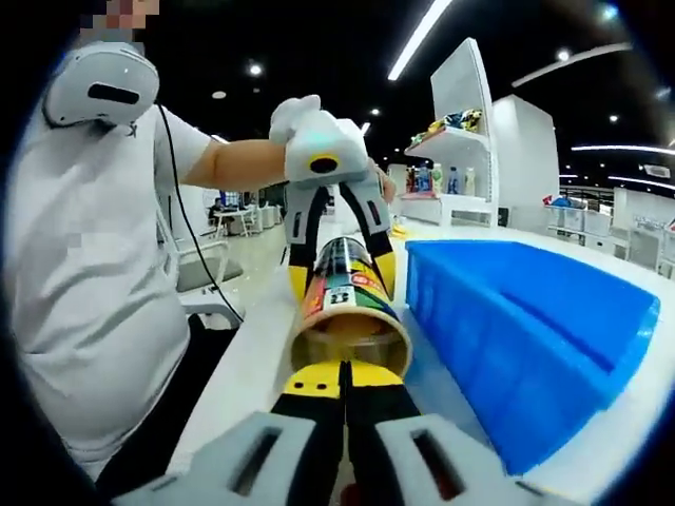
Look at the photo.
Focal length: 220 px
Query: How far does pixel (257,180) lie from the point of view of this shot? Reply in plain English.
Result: The depth is 34.1 cm.
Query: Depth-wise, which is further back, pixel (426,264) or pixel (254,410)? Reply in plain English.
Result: My answer is pixel (426,264).
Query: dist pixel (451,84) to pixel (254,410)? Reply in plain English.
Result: Estimated: 189.6 cm.
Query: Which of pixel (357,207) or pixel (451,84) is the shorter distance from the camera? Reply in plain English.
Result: The closer one is pixel (357,207).
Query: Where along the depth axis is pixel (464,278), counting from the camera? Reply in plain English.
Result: I'd say 11.8 cm.
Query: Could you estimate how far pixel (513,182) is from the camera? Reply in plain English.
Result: The depth is 213.9 cm.
